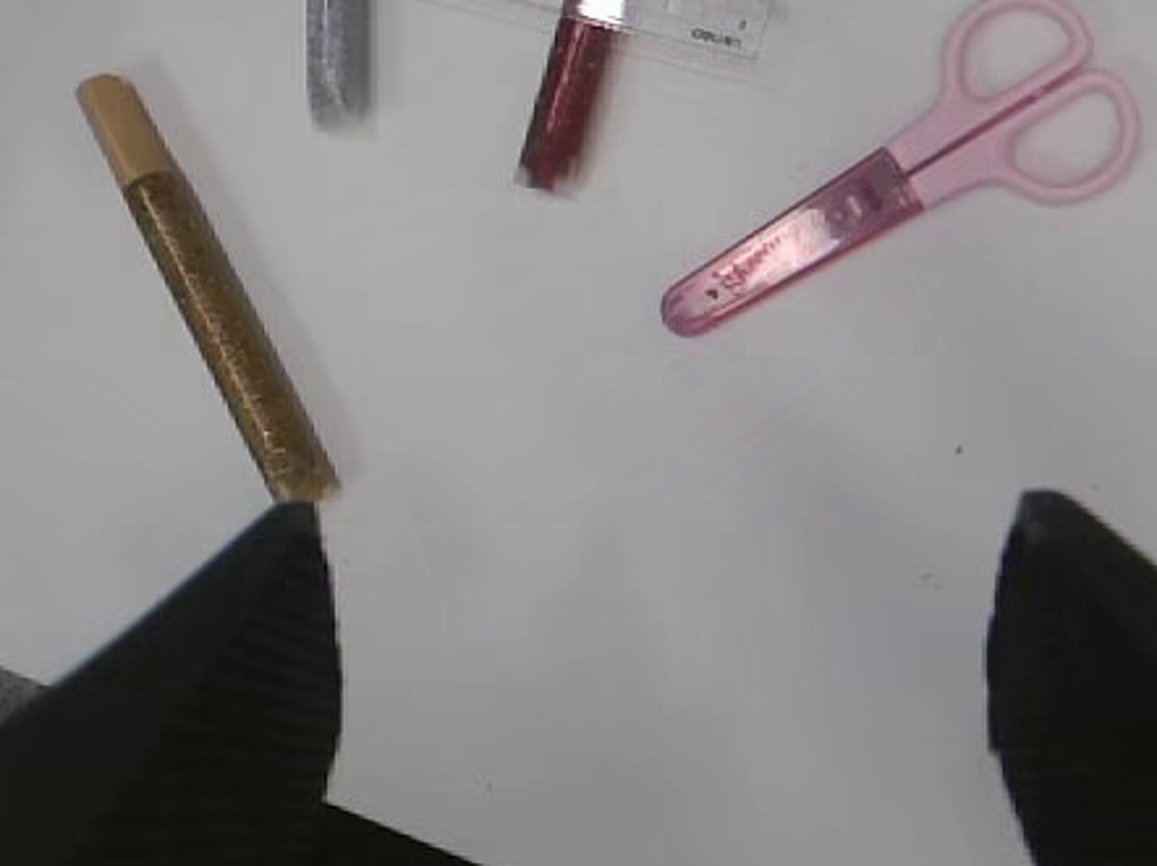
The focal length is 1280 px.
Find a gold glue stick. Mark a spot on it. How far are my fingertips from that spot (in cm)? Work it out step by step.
Where the fingertips would meet: at (655, 535), depth ≈ 12.1 cm
Gold glue stick: at (229, 333), depth ≈ 33.7 cm
Forward = object depth - fingertip depth = 33.7 - 12.1 = 21.6 cm
Right of the fingertips ≈ -11.4 cm
Down from the fingertips ≈ -0.8 cm
Distance = √(forward² + right² + down²) = √(21.6² + (-11.4)² + (-0.8)²) = 24.4 cm
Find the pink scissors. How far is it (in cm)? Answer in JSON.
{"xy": [956, 150], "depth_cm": 31.2}
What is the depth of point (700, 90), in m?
0.327
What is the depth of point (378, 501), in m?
0.339
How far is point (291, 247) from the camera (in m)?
0.349
